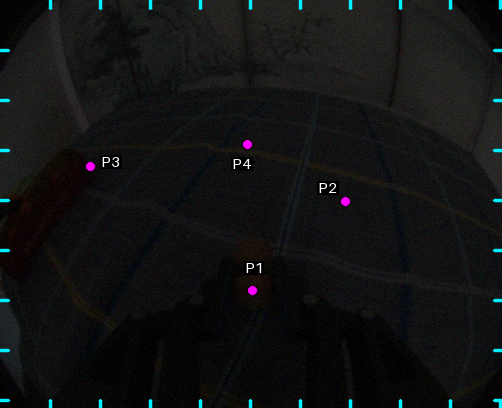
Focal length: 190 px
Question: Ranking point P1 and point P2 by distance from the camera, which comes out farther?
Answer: point P2

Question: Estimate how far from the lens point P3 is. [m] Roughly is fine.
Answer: 0.26

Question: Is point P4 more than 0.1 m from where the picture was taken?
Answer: Yes

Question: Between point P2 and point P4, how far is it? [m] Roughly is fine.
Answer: 0.14

